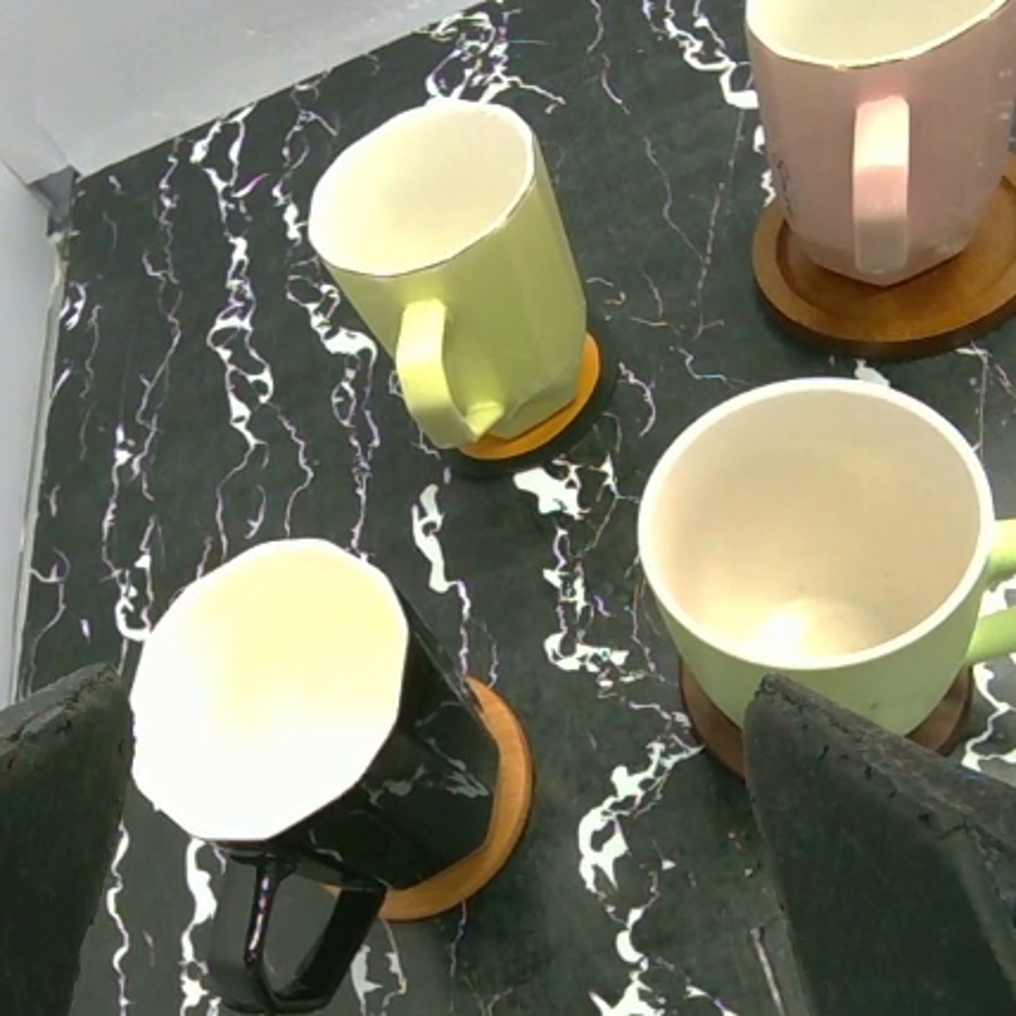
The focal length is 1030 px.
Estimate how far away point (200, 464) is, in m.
0.491
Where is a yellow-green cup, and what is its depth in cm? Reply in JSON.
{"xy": [829, 549], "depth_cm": 30.2}
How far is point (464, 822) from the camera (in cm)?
31.2
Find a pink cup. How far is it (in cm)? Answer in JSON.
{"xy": [886, 67], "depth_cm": 29.5}
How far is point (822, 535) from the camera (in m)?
0.298
